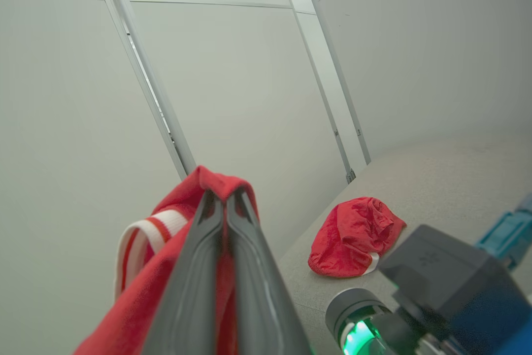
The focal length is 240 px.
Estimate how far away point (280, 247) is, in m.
1.045
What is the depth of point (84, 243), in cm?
58.0
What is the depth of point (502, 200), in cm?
48.2
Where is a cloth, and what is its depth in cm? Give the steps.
Location: (361, 230)
Opposite edges: (326, 275), (381, 201)
Span in pixels = √((381 − 326)² + (275 − 201)²) = 92 px
Physical span ≈ 19.2 cm
Depth = focal length × physical span ÷ span in pixels = 240 × 19.2 ÷ 92 = 50.1 cm
